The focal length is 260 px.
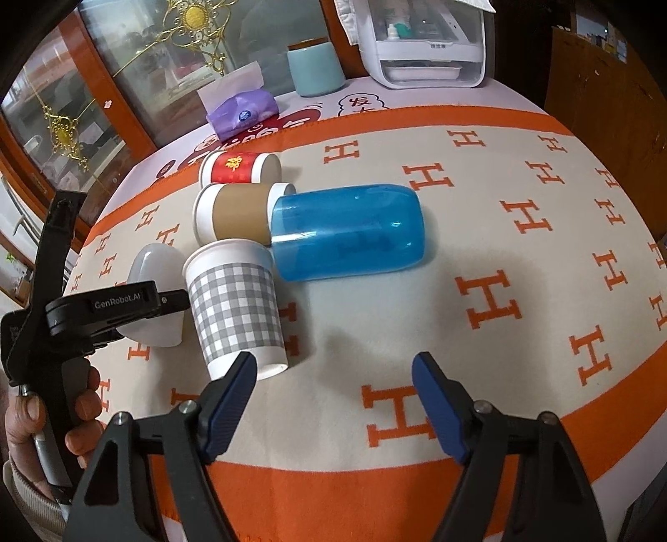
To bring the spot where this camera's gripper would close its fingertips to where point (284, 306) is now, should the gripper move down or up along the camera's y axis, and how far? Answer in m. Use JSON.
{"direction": "up", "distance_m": 0.021}

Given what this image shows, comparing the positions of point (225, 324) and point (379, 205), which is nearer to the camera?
point (225, 324)

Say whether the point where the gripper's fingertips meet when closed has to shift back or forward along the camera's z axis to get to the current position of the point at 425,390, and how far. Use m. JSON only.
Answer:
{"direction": "back", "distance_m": 0.031}

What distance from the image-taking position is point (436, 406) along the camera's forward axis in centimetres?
8.6

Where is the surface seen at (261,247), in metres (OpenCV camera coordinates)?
(-0.052, -0.028, 0.174)

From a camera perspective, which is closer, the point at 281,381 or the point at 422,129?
the point at 281,381

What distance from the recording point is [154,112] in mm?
475

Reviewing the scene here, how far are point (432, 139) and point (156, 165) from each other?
2.060 ft

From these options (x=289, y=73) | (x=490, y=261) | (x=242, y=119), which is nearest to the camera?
(x=490, y=261)

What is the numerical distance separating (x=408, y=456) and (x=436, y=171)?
10.57 inches

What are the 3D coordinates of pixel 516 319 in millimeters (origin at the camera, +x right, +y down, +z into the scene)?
(137, 24, 155)

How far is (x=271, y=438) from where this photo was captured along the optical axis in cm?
15.3

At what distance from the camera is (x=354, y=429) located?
14.8 centimetres

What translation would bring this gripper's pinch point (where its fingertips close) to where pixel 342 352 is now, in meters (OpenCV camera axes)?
(0.005, 0.010, 0.046)

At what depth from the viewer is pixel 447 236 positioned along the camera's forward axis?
0.202 meters

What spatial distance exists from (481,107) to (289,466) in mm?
552

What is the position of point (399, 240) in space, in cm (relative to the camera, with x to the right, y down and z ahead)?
(4.3, -3.0, 16.2)

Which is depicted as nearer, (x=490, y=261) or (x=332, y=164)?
(x=490, y=261)

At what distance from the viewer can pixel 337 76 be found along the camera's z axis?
0.403 m

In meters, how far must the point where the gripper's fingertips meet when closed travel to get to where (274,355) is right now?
0.040

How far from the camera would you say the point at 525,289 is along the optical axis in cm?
16.3

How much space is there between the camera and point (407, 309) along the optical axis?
0.180 metres

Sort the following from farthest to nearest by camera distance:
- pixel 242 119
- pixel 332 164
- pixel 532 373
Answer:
pixel 242 119 > pixel 332 164 > pixel 532 373

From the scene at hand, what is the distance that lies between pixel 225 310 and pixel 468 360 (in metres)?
0.161

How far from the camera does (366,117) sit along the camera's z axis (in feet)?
1.092

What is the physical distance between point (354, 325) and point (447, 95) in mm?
472

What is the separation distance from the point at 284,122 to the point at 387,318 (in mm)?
407
